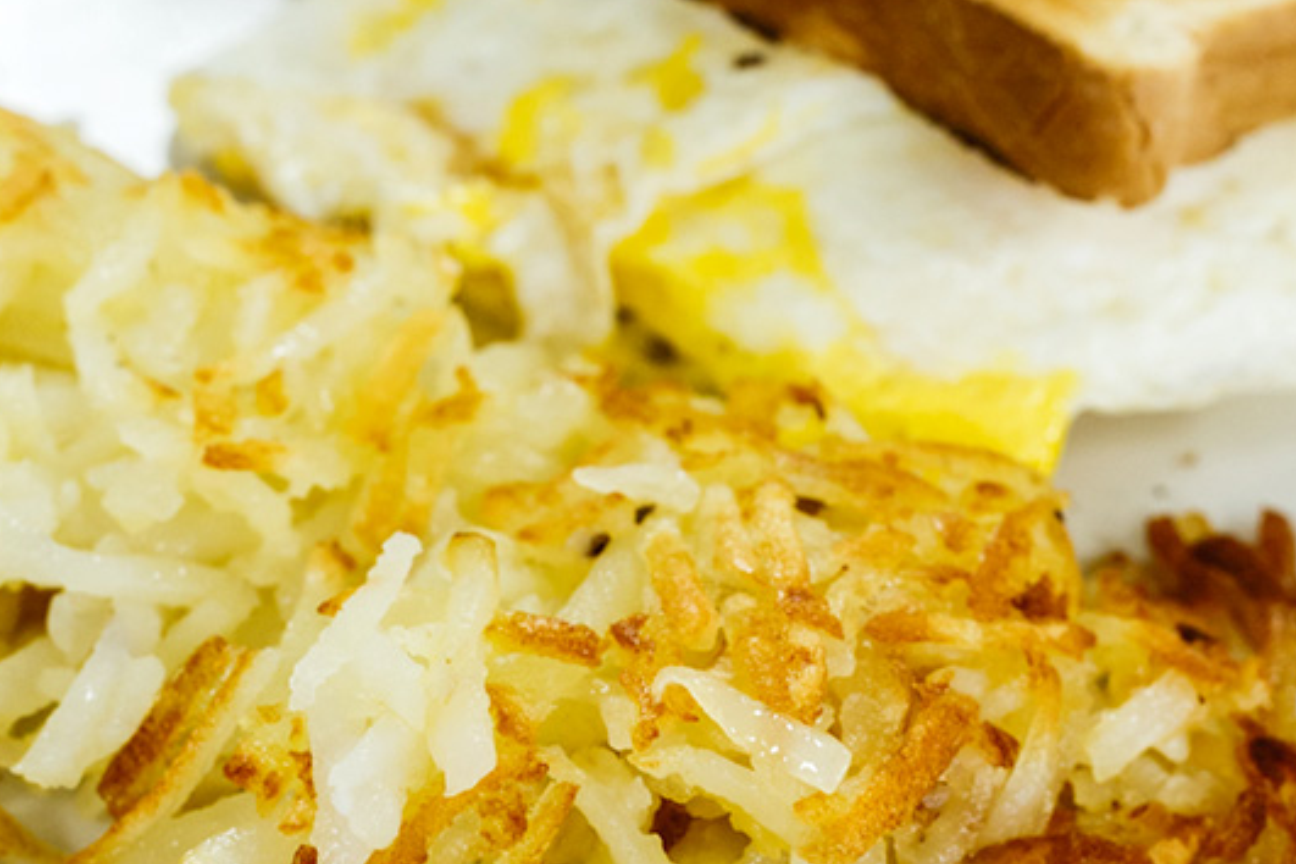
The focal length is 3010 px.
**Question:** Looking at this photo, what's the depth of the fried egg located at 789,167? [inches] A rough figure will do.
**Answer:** about 13 inches

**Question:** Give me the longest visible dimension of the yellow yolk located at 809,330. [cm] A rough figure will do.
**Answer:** about 5 centimetres

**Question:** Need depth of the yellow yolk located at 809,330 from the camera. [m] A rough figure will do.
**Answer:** about 0.31 metres

